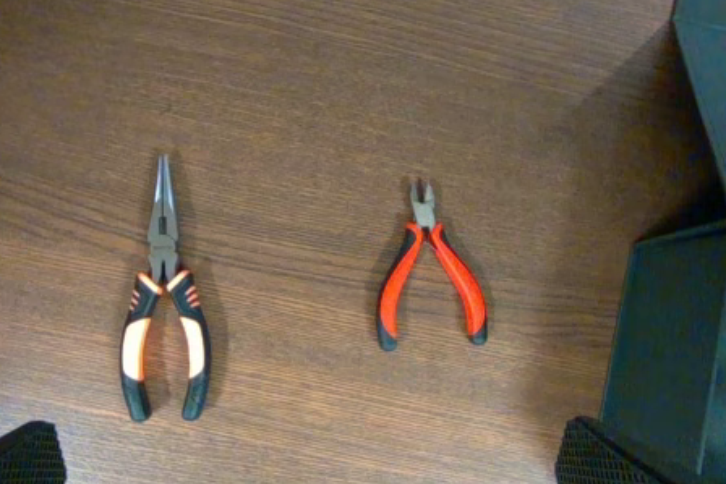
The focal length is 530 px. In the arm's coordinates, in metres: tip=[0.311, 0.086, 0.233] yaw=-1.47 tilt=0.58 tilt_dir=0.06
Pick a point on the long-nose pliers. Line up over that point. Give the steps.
Long-nose pliers: at (167, 274)
Spot straight below the gripper: (302, 360)
Gap right in the image ≈ -0.084 m
Gap up in the image ≈ 0.053 m
Image right, in the arm's axes = (cos(yaw), sin(yaw)) = (cos(-1.47), sin(-1.47)) = (0.101, -0.995)
Image up, in the arm's axes = (-sin(yaw), cos(yaw)) = (0.995, 0.101)
Move = gap right × image right + gap up × image up = -0.084 × (0.101, -0.995) + 0.053 × (0.995, 0.101) = (0.044, 0.089) m
New position = tip + move = (0.311, 0.086) + (0.044, 0.089) = (0.355, 0.175) m
Length of the move = √(0.044² + 0.089²) = 0.099 m
Lined up before the move (within 0.02 m)? 0.099 ≥ 0.02, so no
